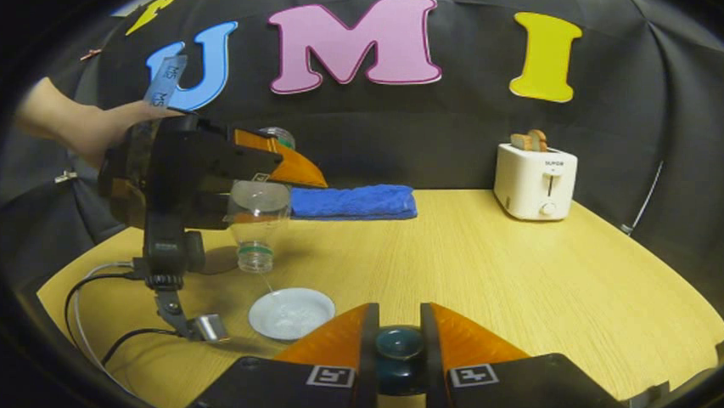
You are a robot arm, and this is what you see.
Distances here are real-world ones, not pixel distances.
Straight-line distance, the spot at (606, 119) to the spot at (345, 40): 70 cm.
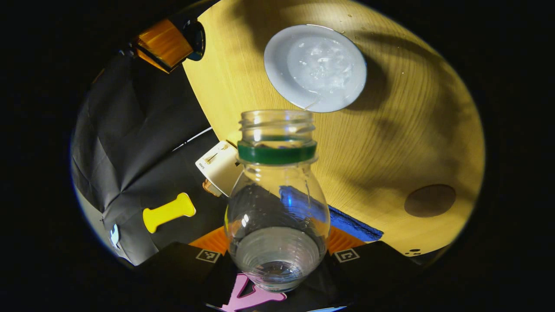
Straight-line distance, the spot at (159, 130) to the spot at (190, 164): 33 cm.
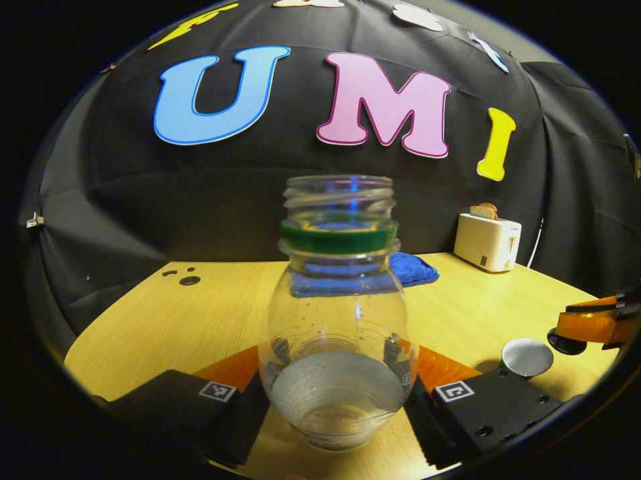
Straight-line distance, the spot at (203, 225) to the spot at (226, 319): 24 cm.
